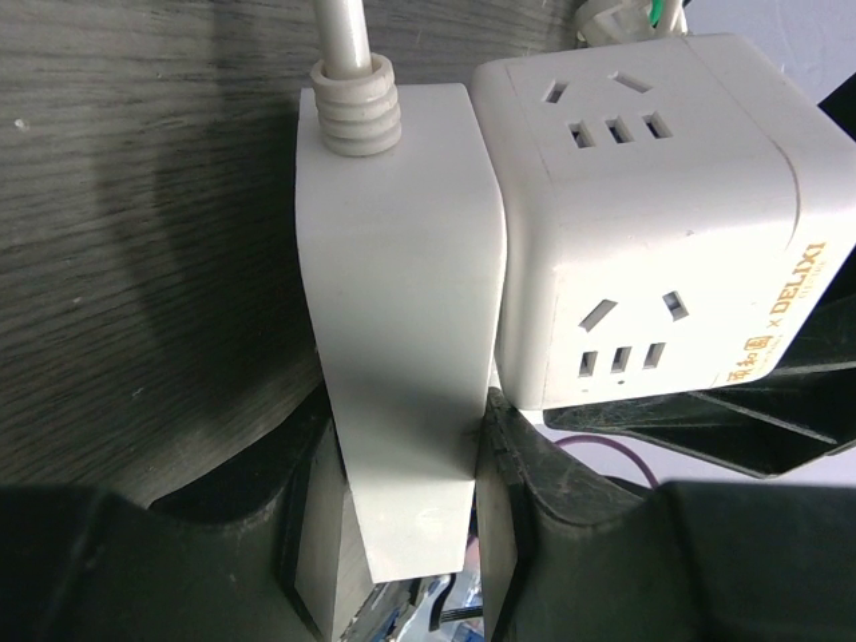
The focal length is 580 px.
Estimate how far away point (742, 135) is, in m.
0.093
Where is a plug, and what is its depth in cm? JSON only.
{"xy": [690, 186], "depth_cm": 8.8}
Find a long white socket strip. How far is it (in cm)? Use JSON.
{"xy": [399, 210], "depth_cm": 8.3}
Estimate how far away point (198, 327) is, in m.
0.112
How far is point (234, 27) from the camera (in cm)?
9.4
